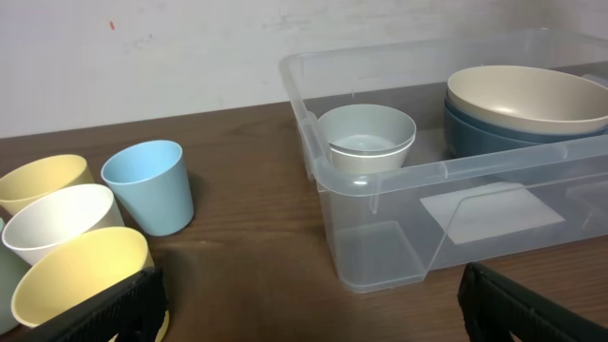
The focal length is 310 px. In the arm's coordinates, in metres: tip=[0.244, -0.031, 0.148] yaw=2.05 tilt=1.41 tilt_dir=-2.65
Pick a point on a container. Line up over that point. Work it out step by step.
Container: at (410, 215)
Where the gripper would land: below the picture
Gap right in the picture ≈ 0.069 m
Gap up in the picture ≈ 0.097 m
Picture right, in the arm's axes = (cos(yaw), sin(yaw)) = (cos(2.05), sin(2.05)) = (-0.461, 0.887)
Picture up, in the arm's axes = (-sin(yaw), cos(yaw)) = (-0.887, -0.461)
Move = gap right × picture right + gap up × picture up = 0.069 × (-0.461, 0.887) + 0.097 × (-0.887, -0.461) = (-0.118, 0.016) m
Target = tip + move = (0.244, -0.031) + (-0.118, 0.016) = (0.126, -0.015) m
Distance to move = √((-0.118)² + 0.016²) = 0.119 m
Lined up before the move (within 0.02 m)? 0.119 ≥ 0.02, so no
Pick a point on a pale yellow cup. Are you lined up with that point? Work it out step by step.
Pale yellow cup: at (55, 172)
Where the gripper would land: below the picture
Gap right in the picture ≈ -0.268 m
Gap up in the picture ≈ 0.202 m
Picture right, in the arm's axes = (cos(yaw), sin(yaw)) = (cos(2.05), sin(2.05)) = (-0.461, 0.887)
Picture up, in the arm's axes = (-sin(yaw), cos(yaw)) = (-0.887, -0.461)
Move = gap right × picture right + gap up × picture up = -0.268 × (-0.461, 0.887) + 0.202 × (-0.887, -0.461) = (-0.056, -0.331) m
Target = tip + move = (0.244, -0.031) + (-0.056, -0.331) = (0.188, -0.362) m
Distance to move = √((-0.056)² + (-0.331)²) = 0.336 m
Lined up (within 0.02 m)? 0.336 ≥ 0.02, so no
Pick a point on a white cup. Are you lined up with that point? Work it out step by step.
White cup: at (77, 210)
Where the gripper would land: below the picture
Gap right in the picture ≈ -0.216 m
Gap up in the picture ≈ 0.152 m
Picture right, in the arm's axes = (cos(yaw), sin(yaw)) = (cos(2.05), sin(2.05)) = (-0.461, 0.887)
Picture up, in the arm's axes = (-sin(yaw), cos(yaw)) = (-0.887, -0.461)
Move = gap right × picture right + gap up × picture up = -0.216 × (-0.461, 0.887) + 0.152 × (-0.887, -0.461) = (-0.035, -0.262) m
Target = tip + move = (0.244, -0.031) + (-0.035, -0.262) = (0.209, -0.293) m
Distance to move = √((-0.035)² + (-0.262)²) = 0.264 m
Lined up (within 0.02 m)? 0.264 ≥ 0.02, so no
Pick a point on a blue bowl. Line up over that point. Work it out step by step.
Blue bowl: at (528, 137)
Where the gripper would land: below the picture
Gap right in the picture ≈ 0.215 m
Gap up in the picture ≈ 0.208 m
Picture right, in the arm's axes = (cos(yaw), sin(yaw)) = (cos(2.05), sin(2.05)) = (-0.461, 0.887)
Picture up, in the arm's axes = (-sin(yaw), cos(yaw)) = (-0.887, -0.461)
Move = gap right × picture right + gap up × picture up = 0.215 × (-0.461, 0.887) + 0.208 × (-0.887, -0.461) = (-0.284, 0.095) m
Target = tip + move = (0.244, -0.031) + (-0.284, 0.095) = (-0.040, 0.064) m
Distance to move = √((-0.284)² + 0.095²) = 0.299 m
Lined up before the move (within 0.02 m)? 0.299 ≥ 0.02, so no
